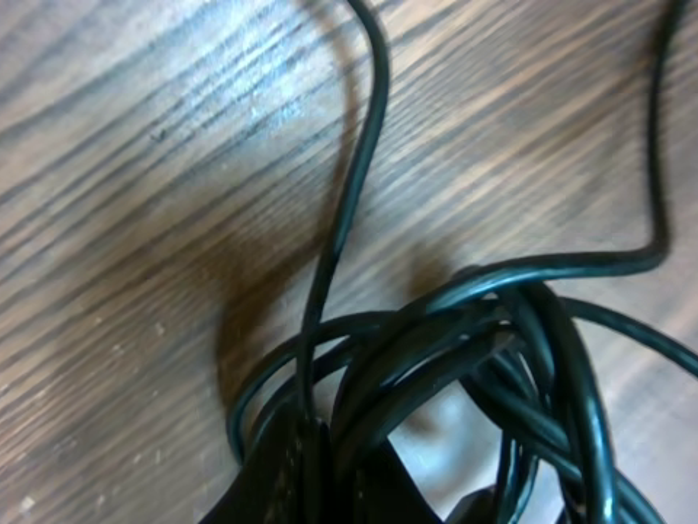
Seen from the camera, the spot at (676, 262) lies at a depth of 158 millimeters.
The camera is separated from the spot at (125, 32) by 115 millimeters.
Checking the spot at (55, 120) against the spot at (215, 435), the one with less depth is the spot at (55, 120).
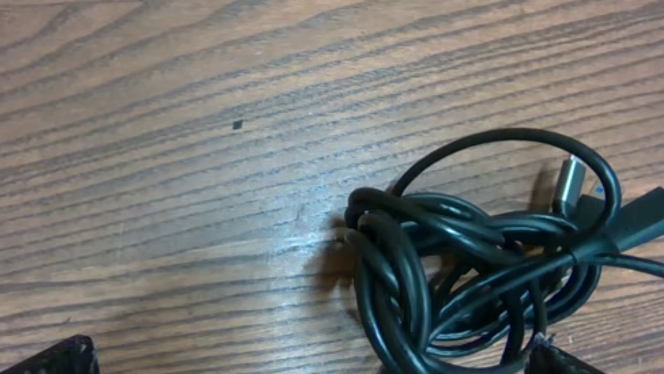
Seen from the camera, the spot at (430, 106) lies at a depth of 218 millimeters.
The camera is separated from the spot at (380, 85) by 217 millimeters.
Checking the spot at (289, 146) against the spot at (383, 337), the one with less depth is the spot at (383, 337).
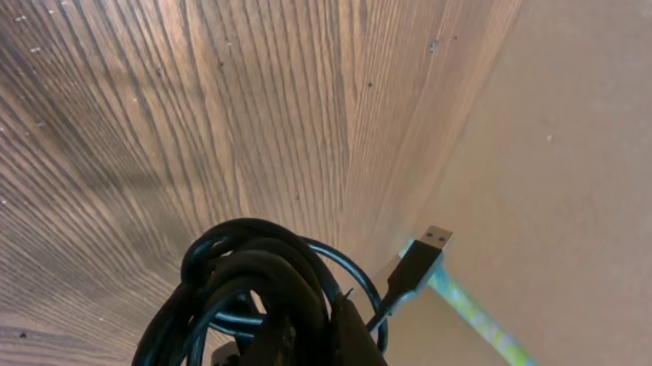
Seen from the camera, the spot at (293, 83) lies at a depth of 266 millimeters.
The camera is separated from the spot at (343, 176) by 430 millimeters.
Checking the spot at (209, 161) against the spot at (3, 85), the one with less depth is the spot at (3, 85).
